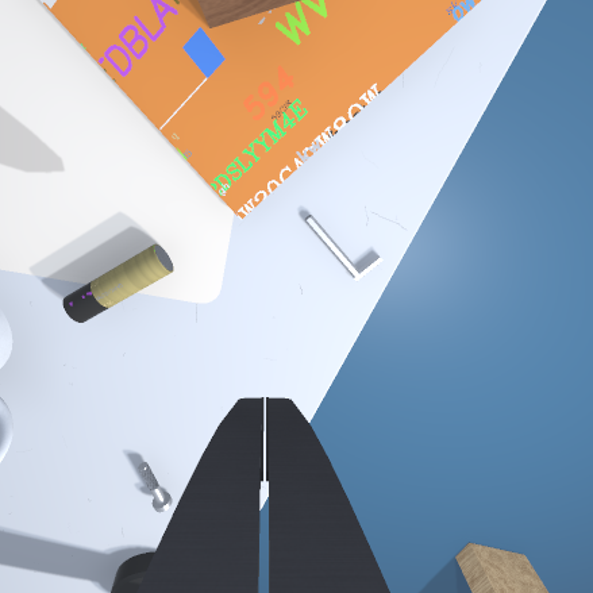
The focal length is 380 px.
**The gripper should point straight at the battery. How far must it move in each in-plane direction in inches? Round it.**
left 3, up 0

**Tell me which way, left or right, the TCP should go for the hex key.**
right

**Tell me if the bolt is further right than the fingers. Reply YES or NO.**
NO

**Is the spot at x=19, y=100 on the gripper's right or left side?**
left

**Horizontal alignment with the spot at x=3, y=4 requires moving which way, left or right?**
left

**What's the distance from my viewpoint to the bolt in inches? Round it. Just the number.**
12

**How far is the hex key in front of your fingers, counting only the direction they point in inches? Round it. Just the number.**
4

